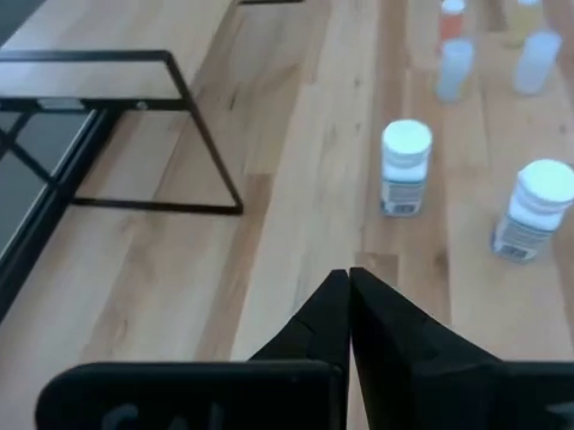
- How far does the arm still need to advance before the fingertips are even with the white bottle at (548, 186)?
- 7 inches
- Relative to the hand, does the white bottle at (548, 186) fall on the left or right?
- right
